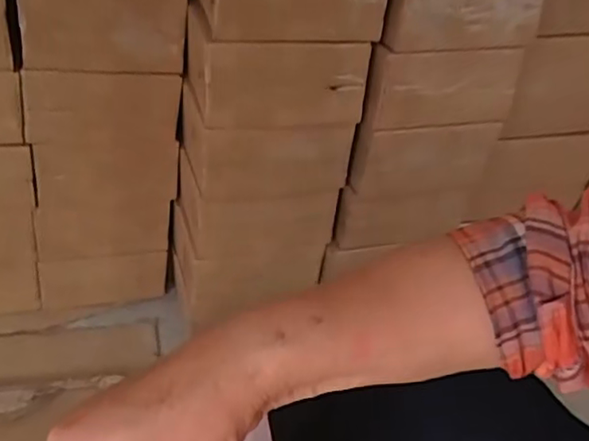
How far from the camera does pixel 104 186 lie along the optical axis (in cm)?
83.2

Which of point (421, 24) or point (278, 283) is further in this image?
point (278, 283)

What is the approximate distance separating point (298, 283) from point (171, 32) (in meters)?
0.364

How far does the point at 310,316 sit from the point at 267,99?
43.4 centimetres

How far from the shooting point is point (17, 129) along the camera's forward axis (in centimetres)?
74.8

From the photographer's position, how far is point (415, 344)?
307 millimetres

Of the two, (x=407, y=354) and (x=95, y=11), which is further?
(x=95, y=11)

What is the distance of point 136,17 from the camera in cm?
72.3

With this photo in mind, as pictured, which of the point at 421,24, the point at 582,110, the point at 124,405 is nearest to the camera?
the point at 124,405

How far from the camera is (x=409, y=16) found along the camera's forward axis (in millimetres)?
679

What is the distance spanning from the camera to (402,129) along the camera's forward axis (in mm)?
739

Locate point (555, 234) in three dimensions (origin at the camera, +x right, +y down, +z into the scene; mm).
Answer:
(135, 7, 322)

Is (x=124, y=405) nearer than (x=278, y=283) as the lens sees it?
Yes

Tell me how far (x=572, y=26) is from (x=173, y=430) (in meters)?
0.776

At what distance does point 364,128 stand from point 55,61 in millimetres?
363

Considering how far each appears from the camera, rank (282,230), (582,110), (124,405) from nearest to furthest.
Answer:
(124,405) → (282,230) → (582,110)

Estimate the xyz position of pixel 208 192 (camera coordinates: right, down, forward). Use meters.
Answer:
(-0.101, -0.033, 0.739)

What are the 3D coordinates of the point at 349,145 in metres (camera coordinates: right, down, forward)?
(0.066, -0.091, 0.749)

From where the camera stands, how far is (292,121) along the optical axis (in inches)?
27.84

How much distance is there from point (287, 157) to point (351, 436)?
38.0cm

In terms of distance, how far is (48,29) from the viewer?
694 mm

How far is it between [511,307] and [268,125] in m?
0.437

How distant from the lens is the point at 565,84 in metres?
0.882
